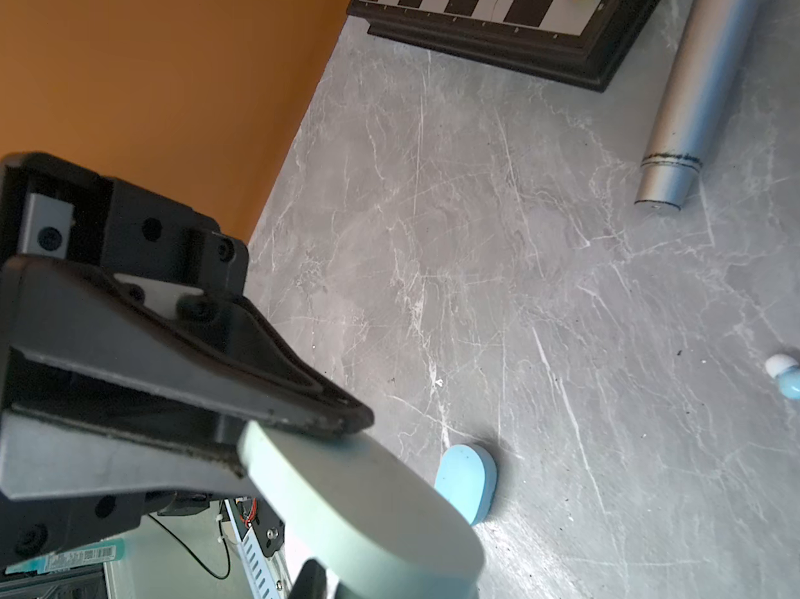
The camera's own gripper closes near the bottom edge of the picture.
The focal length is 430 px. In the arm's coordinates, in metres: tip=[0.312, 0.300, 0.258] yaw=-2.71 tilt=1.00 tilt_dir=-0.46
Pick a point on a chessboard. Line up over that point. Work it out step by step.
Chessboard: pixel (494, 11)
Where the gripper would land: (637, 492)
Gap right in the picture ≈ -0.041 m
Gap up in the picture ≈ 0.342 m
Picture right, in the arm's axes = (cos(yaw), sin(yaw)) = (cos(-2.71), sin(-2.71)) = (-0.908, -0.418)
Picture up, in the arm's axes = (-sin(yaw), cos(yaw)) = (0.418, -0.908)
Move = gap right × picture right + gap up × picture up = -0.041 × (-0.908, -0.418) + 0.342 × (0.418, -0.908) = (0.180, -0.293) m
New position = tip + move = (0.312, 0.300) + (0.180, -0.293) = (0.492, 0.007) m
Length of the move = √(0.180² + (-0.293)²) = 0.344 m
Lined up to begin with (within 0.02 m)? 0.344 ≥ 0.02, so no
